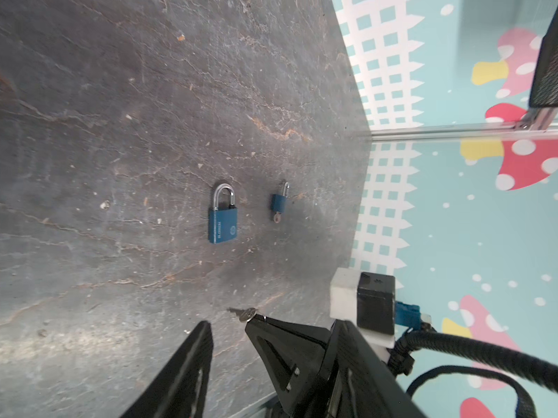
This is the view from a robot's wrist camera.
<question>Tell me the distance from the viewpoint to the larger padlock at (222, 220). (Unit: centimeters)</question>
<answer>about 26.4cm</answer>
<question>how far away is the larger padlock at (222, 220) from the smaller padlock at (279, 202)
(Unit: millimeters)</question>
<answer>about 126mm</answer>
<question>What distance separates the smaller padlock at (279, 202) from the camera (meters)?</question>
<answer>about 0.369m</answer>
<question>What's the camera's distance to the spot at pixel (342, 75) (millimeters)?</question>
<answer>about 551mm</answer>
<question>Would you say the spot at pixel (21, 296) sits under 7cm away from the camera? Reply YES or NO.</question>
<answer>NO</answer>
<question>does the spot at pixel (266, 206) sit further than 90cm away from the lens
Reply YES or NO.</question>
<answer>NO</answer>
